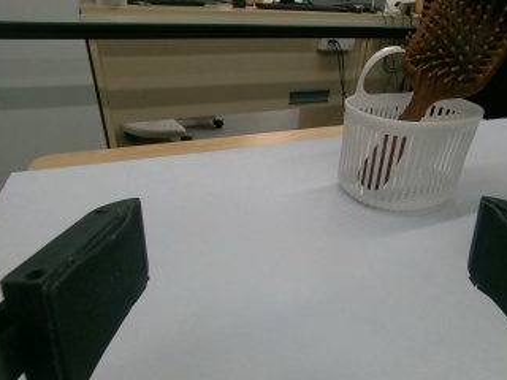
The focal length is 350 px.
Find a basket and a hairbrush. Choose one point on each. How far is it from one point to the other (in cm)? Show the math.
Basket: at (407, 149), depth ≈ 30.0 cm
Hairbrush: at (457, 48), depth ≈ 29.8 cm
Offset in the image plane ≈ 9.8 cm
Depth offset = 30.0 - 29.8 = 0.2 cm
Distance = √(offset in the image plane² + depth offset²) = √(9.8² + 0.2²) = 9.8 cm
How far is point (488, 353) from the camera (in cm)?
20.4
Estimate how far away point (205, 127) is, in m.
2.187
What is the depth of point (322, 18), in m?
1.430
